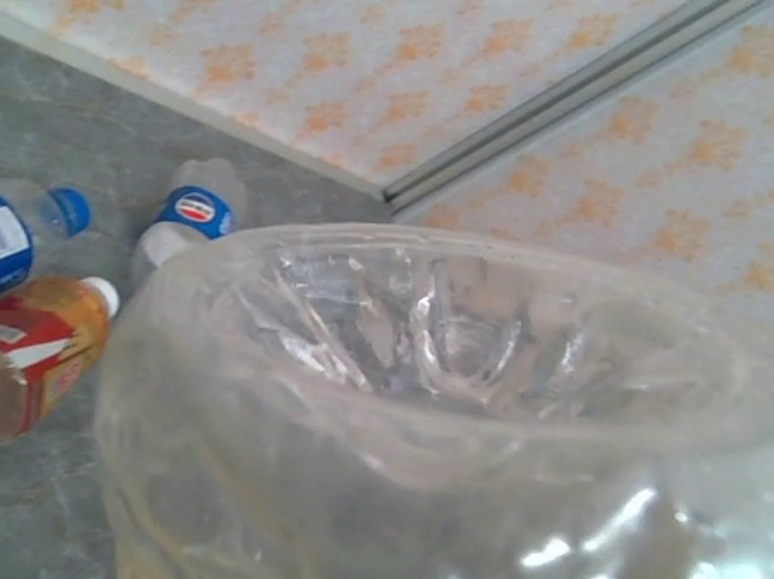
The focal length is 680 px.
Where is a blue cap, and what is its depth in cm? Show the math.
Position in the image: (74, 208)
Endpoints: (64, 187), (83, 229)
Size in the image = √((83 − 64)² + (229 − 187)²) = 46 px
True size ≈ 2.8 cm
Depth = focal length × true size ÷ size in the image = 680 × 2.8 ÷ 46 = 41.4 cm
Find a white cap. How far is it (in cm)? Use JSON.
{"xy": [102, 286], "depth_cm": 42.6}
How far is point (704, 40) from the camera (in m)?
0.687
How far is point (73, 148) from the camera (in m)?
0.487
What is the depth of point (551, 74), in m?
0.748
